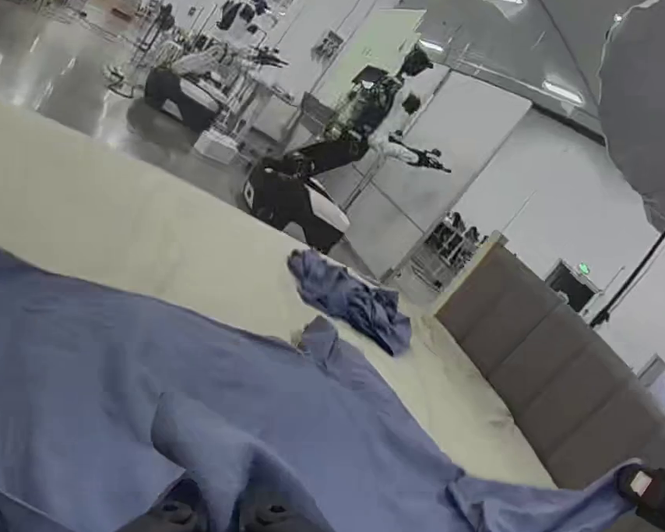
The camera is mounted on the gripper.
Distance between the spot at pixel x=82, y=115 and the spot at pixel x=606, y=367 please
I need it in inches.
113.1 in or so.

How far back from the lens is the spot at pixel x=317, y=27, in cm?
567.2 cm.

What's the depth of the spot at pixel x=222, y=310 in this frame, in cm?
58.3 cm.

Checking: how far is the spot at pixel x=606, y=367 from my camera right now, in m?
About 1.077 m from the camera.

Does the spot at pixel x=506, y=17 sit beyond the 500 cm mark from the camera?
Yes

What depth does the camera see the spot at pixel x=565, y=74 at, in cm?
It's roughly 800.5 cm from the lens.

